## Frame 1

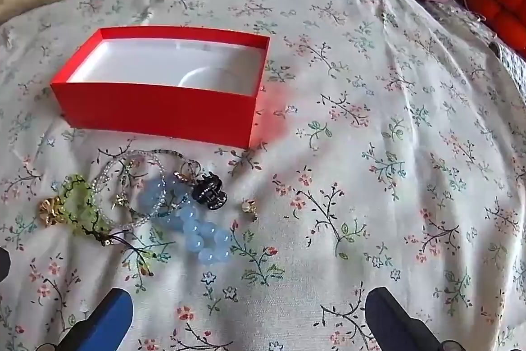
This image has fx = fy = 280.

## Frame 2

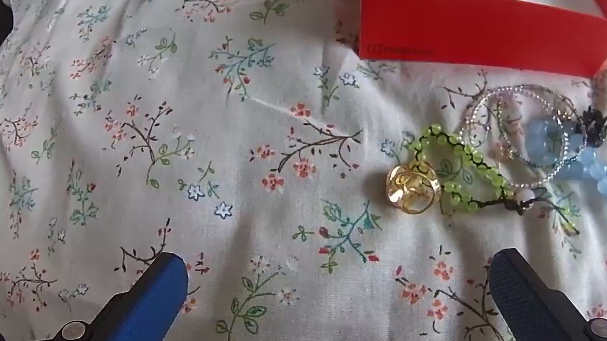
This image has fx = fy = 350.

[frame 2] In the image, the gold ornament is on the right.
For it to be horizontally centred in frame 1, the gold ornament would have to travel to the right.
